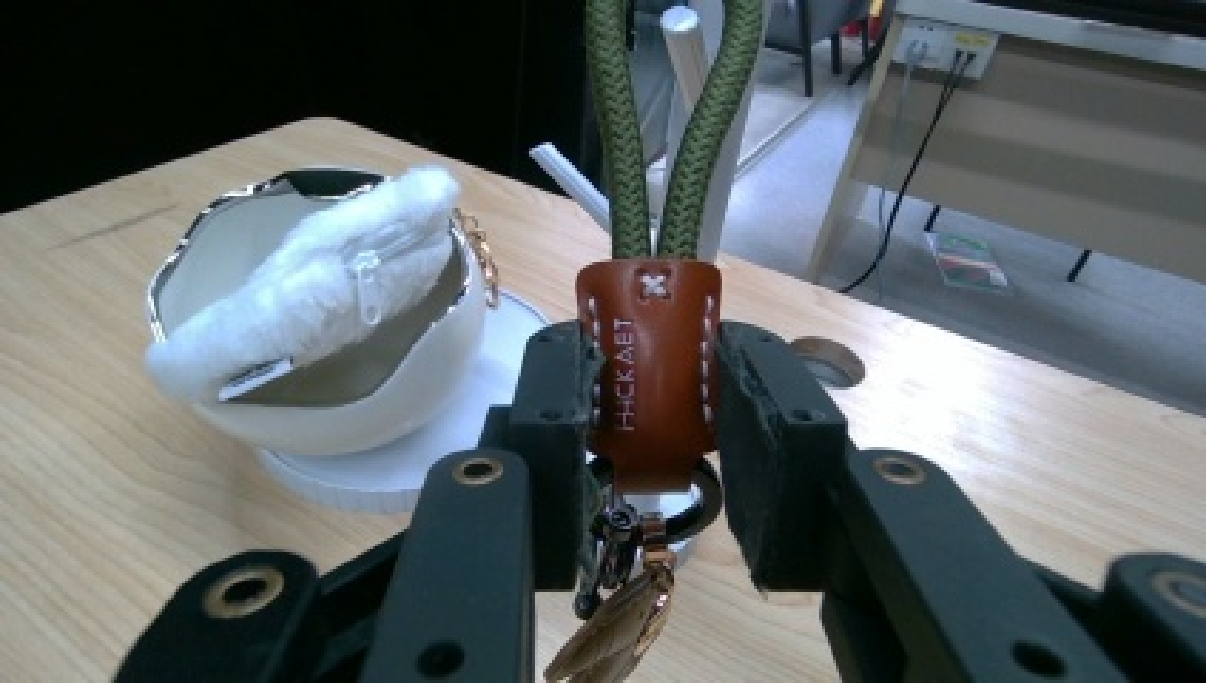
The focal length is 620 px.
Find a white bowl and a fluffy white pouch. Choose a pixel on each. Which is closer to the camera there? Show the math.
White bowl: pixel (362, 396), depth ≈ 23.5 cm
Fluffy white pouch: pixel (348, 271), depth ≈ 20.7 cm
Comparison: 20.7 < 23.5
Answer: fluffy white pouch
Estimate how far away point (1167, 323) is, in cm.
165.7
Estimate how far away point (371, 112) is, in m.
1.339
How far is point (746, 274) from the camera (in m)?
0.458
